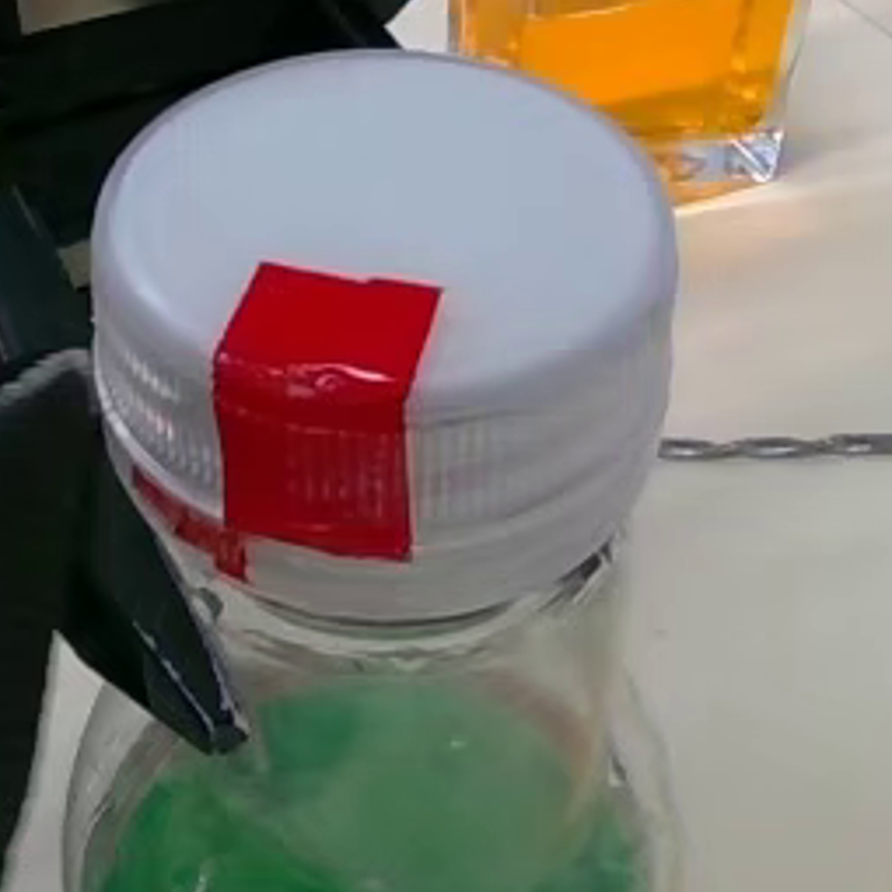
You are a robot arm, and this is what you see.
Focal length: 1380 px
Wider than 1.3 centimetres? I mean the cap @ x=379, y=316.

Yes

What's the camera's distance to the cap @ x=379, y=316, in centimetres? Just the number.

7.0

